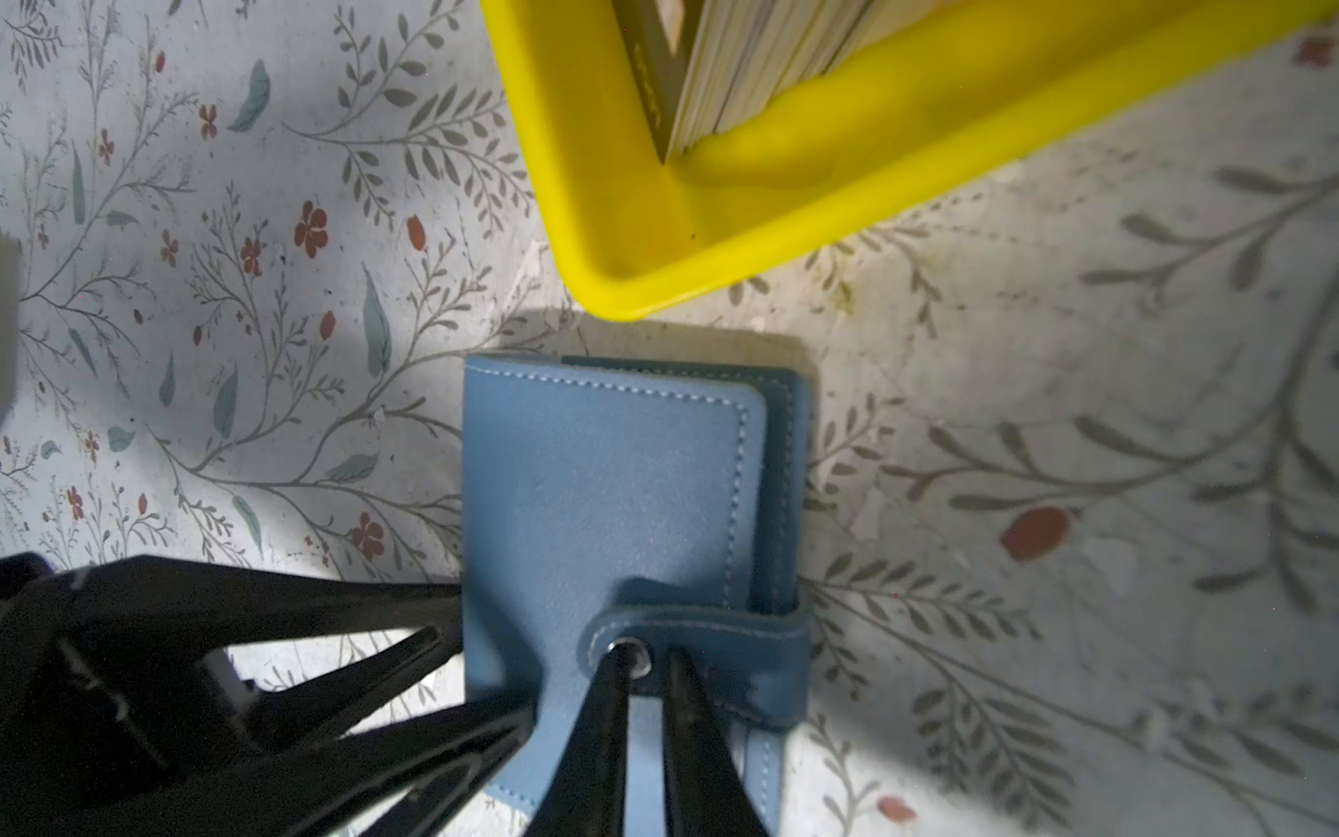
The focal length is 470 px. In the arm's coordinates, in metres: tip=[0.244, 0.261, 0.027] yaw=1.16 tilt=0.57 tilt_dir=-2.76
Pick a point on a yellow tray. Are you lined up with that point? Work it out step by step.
Yellow tray: at (997, 74)
Going straight down, the gripper lands at: (652, 678)
Gap right in the image ≈ 0.055 m
Gap up in the image ≈ 0.102 m
Image right, in the arm's axes = (cos(yaw), sin(yaw)) = (cos(1.16), sin(1.16)) = (0.399, 0.917)
Image up, in the arm's axes = (-sin(yaw), cos(yaw)) = (-0.917, 0.399)
Move = gap right · image right + gap up · image up = 0.055 · (0.399, 0.917) + 0.102 · (-0.917, 0.399) = (-0.072, 0.091) m
Target = tip + move = (0.244, 0.261) + (-0.072, 0.091) = (0.172, 0.352) m
Distance to move = √((-0.072)² + 0.091²) = 0.116 m
Lined up (within 0.02 m)? 0.116 ≥ 0.02, so no
